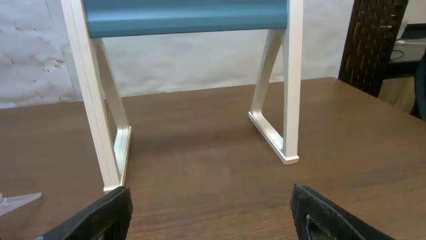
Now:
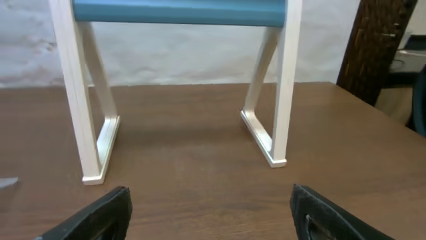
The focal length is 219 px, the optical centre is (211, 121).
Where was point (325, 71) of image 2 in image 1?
[326, 66]
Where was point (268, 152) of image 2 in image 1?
[280, 150]
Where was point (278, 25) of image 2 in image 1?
[282, 26]
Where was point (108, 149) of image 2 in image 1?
[124, 158]
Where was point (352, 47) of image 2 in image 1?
[351, 41]
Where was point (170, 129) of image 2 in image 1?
[181, 135]
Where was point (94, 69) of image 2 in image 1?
[105, 81]
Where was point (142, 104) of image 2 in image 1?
[150, 112]
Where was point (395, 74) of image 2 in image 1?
[395, 64]
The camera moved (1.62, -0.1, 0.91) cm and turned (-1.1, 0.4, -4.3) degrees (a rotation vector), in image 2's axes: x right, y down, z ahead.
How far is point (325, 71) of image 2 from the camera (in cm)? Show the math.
Match in image 1: (326, 66)
Lens distortion: small
Corrected for the turn = (326, 66) rotated by (1.1, -0.4, 4.3) degrees = (329, 70)
Parallax in x = 329 − 325 = 4 px, too small to triangulate
Estimated depth ≈ 71.7 cm
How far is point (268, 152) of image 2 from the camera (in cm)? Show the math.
Match in image 1: (280, 150)
Lens distortion: small
Corrected for the turn = (280, 150) rotated by (1.1, -0.4, 4.3) degrees = (276, 151)
Parallax in x = 276 − 268 = 8 px, too small to triangulate
Estimated depth ≈ 38.2 cm
